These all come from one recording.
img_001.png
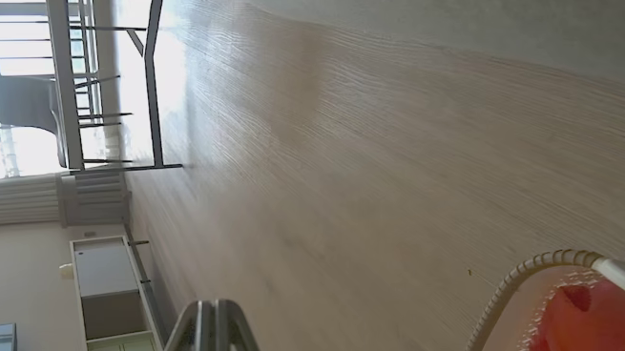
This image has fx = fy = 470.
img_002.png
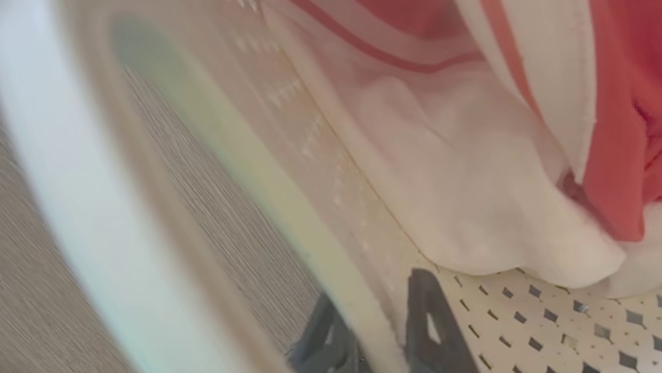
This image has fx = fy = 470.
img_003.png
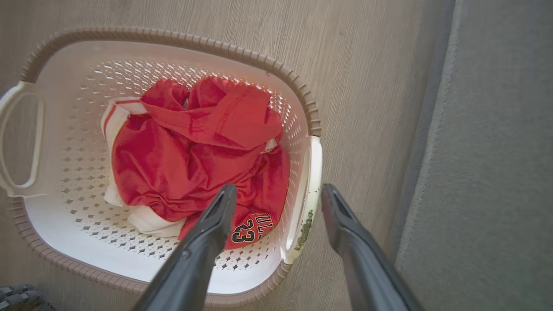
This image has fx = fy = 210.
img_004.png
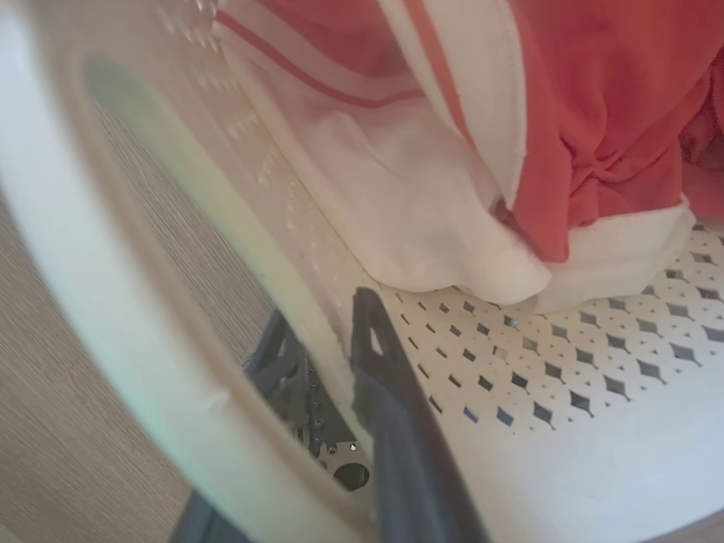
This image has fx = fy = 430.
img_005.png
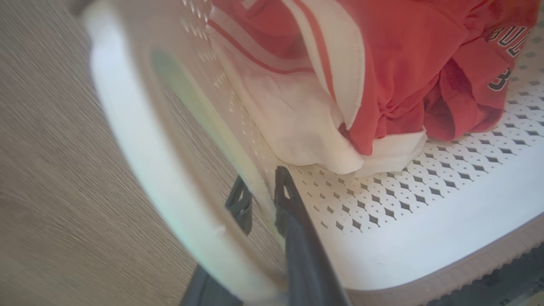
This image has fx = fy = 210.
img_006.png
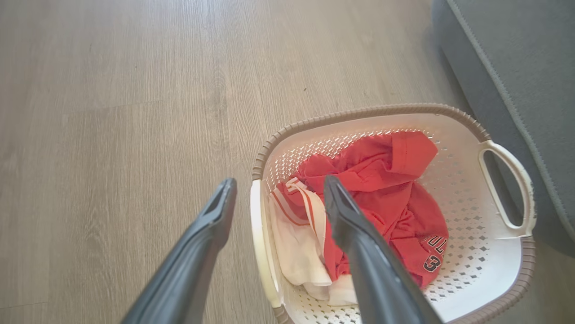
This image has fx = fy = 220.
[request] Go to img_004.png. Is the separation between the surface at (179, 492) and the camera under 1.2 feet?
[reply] Nope.
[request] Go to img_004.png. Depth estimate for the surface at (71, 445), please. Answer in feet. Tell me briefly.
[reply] Approximately 1.4 feet.
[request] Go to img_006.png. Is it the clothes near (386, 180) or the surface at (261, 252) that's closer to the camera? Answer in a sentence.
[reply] The surface at (261, 252) is closer to the camera.
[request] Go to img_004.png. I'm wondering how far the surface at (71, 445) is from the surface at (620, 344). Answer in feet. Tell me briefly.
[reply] About 1.7 feet, straight-line.
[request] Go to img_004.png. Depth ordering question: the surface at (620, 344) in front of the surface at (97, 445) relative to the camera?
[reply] Yep.
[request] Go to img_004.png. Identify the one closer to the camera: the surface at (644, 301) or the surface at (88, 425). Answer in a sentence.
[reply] It looks like the surface at (644, 301) is nearer.
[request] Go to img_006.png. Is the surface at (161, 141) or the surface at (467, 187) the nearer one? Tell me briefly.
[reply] The surface at (467, 187), it seems.
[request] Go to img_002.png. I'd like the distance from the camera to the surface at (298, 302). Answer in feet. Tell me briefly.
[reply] About 1.4 feet.
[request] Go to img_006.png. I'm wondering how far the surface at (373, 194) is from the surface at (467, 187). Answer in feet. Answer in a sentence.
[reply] I'd say 0.4 feet.
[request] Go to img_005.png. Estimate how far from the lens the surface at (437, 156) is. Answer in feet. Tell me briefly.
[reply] 0.5 feet from the camera.
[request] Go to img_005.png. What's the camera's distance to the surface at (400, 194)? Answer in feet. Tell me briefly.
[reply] Approximately 0.5 feet.
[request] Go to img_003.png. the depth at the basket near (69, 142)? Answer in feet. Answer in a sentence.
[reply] I'd estimate 0.8 feet.
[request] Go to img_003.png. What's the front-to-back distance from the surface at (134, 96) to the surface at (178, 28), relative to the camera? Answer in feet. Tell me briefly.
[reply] 0.3 feet more distance.
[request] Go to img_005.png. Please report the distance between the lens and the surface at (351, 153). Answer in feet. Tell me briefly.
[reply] Roughly 0.4 feet.
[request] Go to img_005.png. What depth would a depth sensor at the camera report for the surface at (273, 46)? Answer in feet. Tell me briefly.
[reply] Roughly 0.4 feet.
